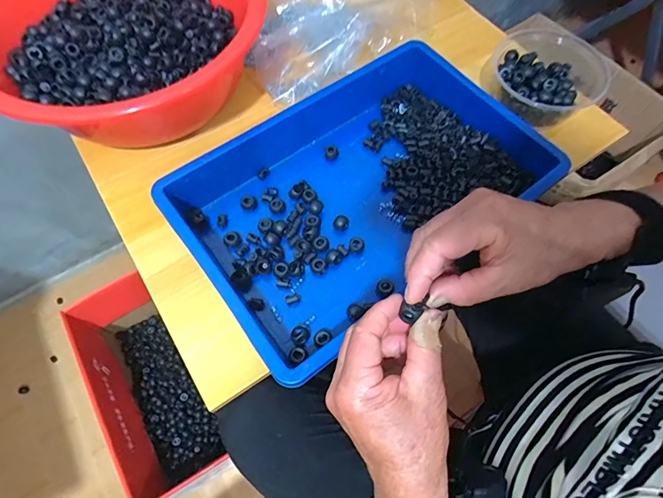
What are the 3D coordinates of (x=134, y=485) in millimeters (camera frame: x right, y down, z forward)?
(-305, 366, 600)

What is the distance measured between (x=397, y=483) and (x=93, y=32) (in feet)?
1.811

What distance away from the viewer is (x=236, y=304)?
1.102 feet

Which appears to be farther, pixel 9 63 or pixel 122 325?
pixel 122 325

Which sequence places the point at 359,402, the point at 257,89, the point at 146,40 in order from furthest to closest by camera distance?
the point at 257,89, the point at 146,40, the point at 359,402

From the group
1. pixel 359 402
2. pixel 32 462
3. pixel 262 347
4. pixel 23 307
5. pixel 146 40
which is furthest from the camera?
pixel 23 307

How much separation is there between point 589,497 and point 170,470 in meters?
0.714

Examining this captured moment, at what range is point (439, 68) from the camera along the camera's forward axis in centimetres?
46.8

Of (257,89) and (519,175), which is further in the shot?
(257,89)

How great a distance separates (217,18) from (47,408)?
33.57 inches

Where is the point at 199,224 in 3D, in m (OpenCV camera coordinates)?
(-0.145, -0.027, 0.432)

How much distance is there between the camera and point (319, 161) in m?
0.474

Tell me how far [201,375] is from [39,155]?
1.957ft

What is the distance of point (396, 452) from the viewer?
22.8cm

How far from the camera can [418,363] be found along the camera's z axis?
0.247 m

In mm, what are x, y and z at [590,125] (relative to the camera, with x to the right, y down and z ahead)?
(333, -158, 490)

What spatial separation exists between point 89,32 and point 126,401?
601 millimetres

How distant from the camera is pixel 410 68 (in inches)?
19.07

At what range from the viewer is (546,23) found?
3.339 feet

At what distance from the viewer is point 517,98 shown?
455 mm

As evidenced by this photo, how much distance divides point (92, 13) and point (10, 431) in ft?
2.748

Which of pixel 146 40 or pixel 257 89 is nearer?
pixel 146 40

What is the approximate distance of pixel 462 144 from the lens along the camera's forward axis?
45.6cm
